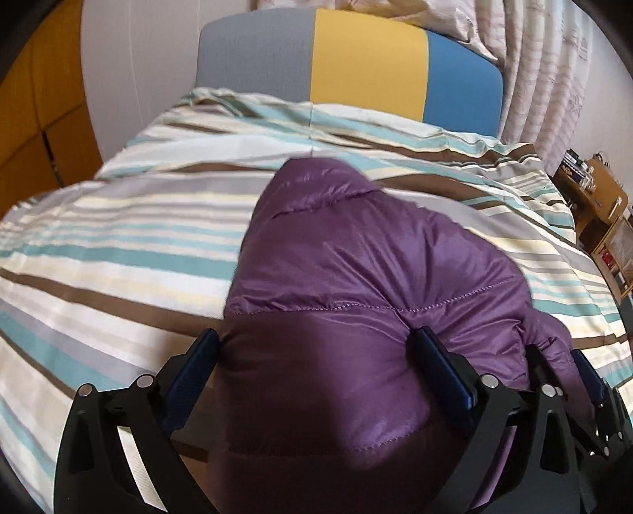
**Depth check: which is nearer the camera, the spot at 227,403 or the spot at 139,189?**
the spot at 227,403

**If I'm looking through this camera, how far away is the spot at 493,261?**
0.122 meters

**Answer this for the image: the spot at 473,108 closer to the camera than the spot at 394,404? True or false?**
false

**Taking 0.1 meters as the threshold, is the spot at 457,401 beyond it from the camera? True or false?**
false

**Estimate the distance that separates the spot at 473,108 and the spot at 139,189.**
1.002 meters

**Measure the straight-line distance from the spot at 457,401 to the spot at 227,403.**
0.092 meters

**what is distance of the spot at 370,124 to the camera**
0.624 meters

